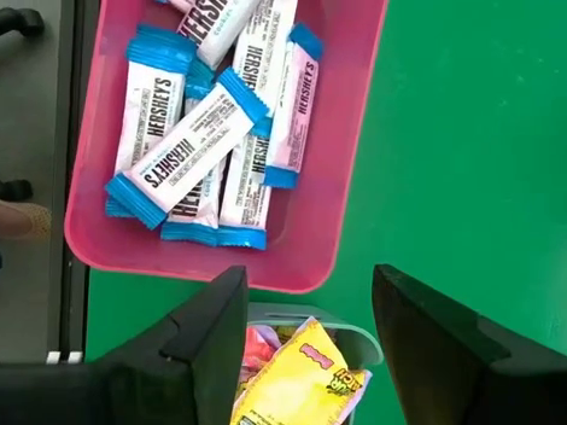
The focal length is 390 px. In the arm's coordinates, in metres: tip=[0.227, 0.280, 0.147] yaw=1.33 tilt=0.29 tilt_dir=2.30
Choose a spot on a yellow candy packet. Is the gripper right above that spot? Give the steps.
Yellow candy packet: at (300, 396)
Going straight down, the gripper lands at: (259, 216)
Error right in the picture ≈ 0.017 m
Error up in the picture ≈ -0.093 m
Picture right, in the arm's axes = (cos(yaw), sin(yaw)) = (cos(1.33), sin(1.33)) = (0.238, 0.971)
Picture up, in the arm's axes = (-sin(yaw), cos(yaw)) = (-0.971, 0.238)
Move = error right * picture right + error up * picture up = 0.017 * (0.238, 0.971) + (-0.093) * (-0.971, 0.238) = (0.094, -0.006) m
New position = tip + move = (0.227, 0.280) + (0.094, -0.006) = (0.321, 0.274) m
Length of the move = sqrt(0.094^2 + (-0.006)^2) = 0.094 m
Lined up (within 0.02 m)? 0.094 >= 0.02, so no
